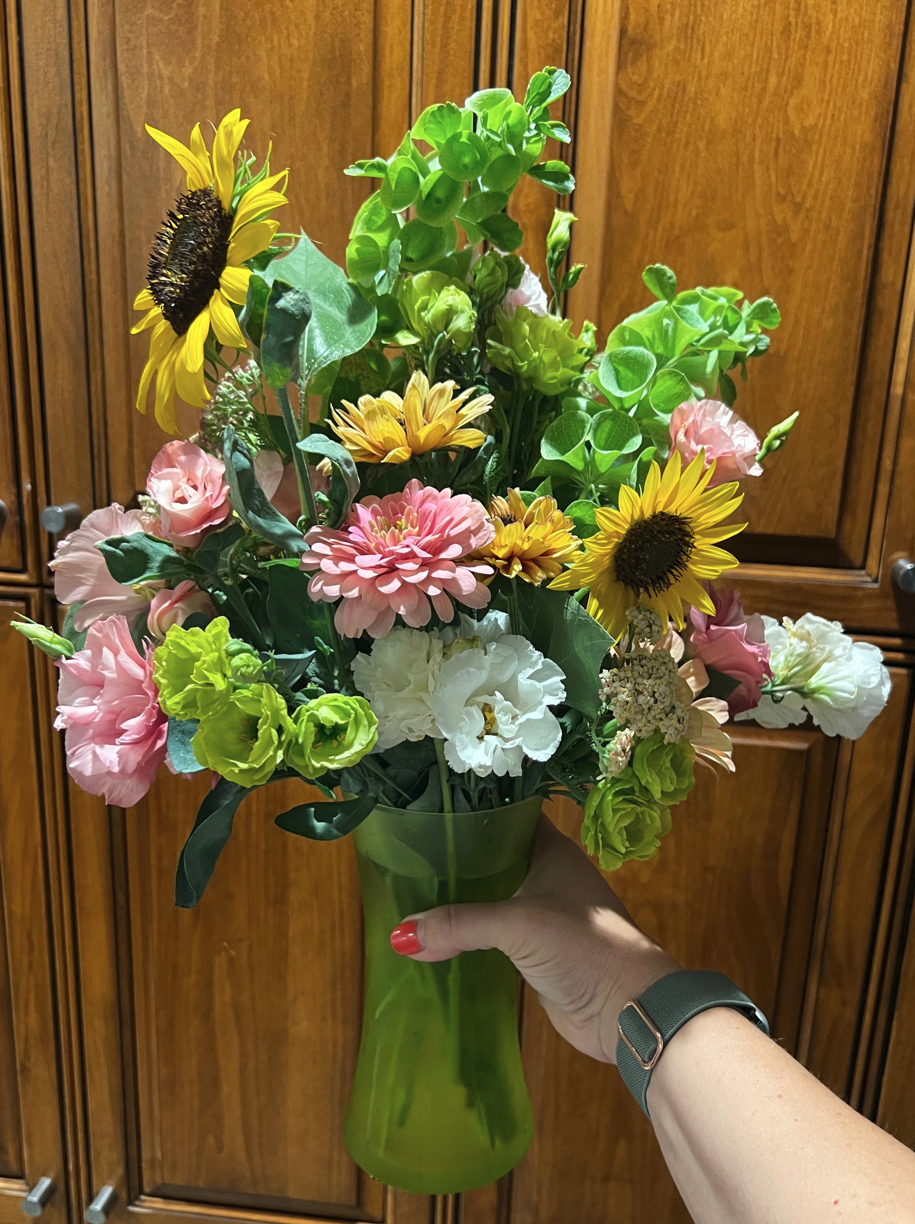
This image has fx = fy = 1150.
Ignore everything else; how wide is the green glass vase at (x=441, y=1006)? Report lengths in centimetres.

about 9.2cm

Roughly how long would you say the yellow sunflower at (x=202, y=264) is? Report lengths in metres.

about 0.159m

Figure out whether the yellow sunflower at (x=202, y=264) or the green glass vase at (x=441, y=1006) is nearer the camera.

the yellow sunflower

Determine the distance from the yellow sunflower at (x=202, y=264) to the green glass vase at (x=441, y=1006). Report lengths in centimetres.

about 44.6cm

